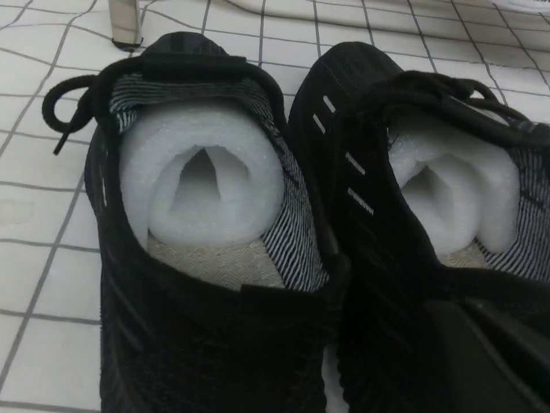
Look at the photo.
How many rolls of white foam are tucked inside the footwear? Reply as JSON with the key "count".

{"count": 2}

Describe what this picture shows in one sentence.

Two black shoes with striped linings and white foam rolls stuffed inside sit side by side on a white surface with dark grid lines.

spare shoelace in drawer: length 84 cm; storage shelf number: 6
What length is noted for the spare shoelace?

The spare shoelace is noted as 84 cm long.

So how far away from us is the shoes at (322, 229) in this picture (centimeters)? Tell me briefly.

Looking through the camera, the shoes at (322, 229) is about 17.4 centimetres away.

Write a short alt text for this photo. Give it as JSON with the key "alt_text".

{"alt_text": "A pair of black shoes with rolled white foam inside, resting on a white surface with a dark grid pattern"}

